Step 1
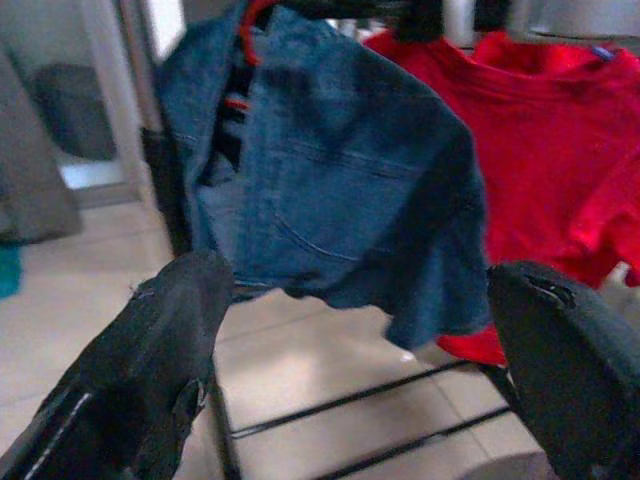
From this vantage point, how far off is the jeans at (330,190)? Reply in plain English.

From the viewpoint of this photo, the jeans at (330,190) are 39 cm away.

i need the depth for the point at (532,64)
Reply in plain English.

The point at (532,64) is at a depth of 53 cm.

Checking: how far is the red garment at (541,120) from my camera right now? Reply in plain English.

The distance from the camera to the red garment at (541,120) is 47 cm.

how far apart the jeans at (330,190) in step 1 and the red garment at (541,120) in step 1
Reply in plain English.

A straight line from the jeans at (330,190) in step 1 to the red garment at (541,120) in step 1 would be 27 cm long.

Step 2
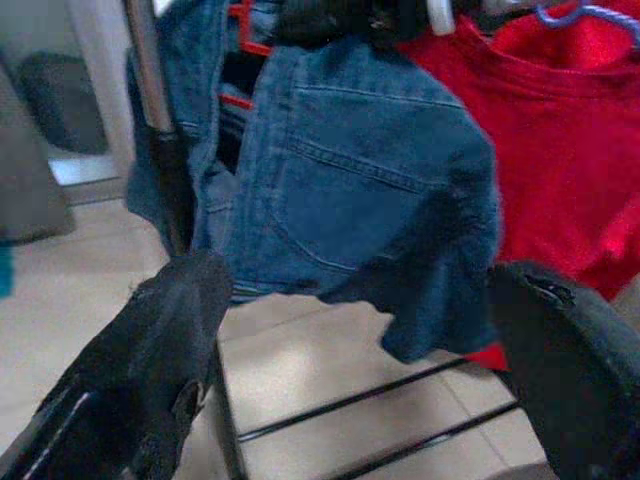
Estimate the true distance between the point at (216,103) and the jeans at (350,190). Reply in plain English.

Measured in 3D, the distance from the point at (216,103) to the jeans at (350,190) is 14 cm.

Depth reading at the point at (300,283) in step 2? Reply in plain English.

The camera is separated from the point at (300,283) in step 2 by 42 cm.

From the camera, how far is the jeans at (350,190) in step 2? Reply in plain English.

Along the camera's viewing axis, the jeans at (350,190) in step 2 is 38 cm out.

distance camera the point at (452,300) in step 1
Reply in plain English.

Looking through the camera, the point at (452,300) in step 1 is about 43 cm away.

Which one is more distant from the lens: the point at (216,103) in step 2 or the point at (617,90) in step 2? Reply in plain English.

Comparing the point at (617,90) in step 2 and the point at (216,103) in step 2, the more distant object is the point at (617,90) in step 2.

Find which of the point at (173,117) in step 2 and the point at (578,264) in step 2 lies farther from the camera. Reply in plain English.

From the camera's viewpoint, the farther of the point at (173,117) in step 2 and the point at (578,264) in step 2 is the point at (578,264) in step 2.

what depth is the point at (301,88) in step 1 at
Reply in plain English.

The camera sees the point at (301,88) in step 1 at a depth of 36 cm.

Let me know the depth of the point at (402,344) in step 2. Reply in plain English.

The point at (402,344) in step 2 appears at a camera distance of 47 cm.

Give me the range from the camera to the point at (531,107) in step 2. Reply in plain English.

The camera's distance to the point at (531,107) in step 2 comes out to 45 cm.

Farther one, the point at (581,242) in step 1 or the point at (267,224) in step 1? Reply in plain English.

Of the point at (581,242) in step 1 and the point at (267,224) in step 1, the camera is farther from the point at (581,242) in step 1.

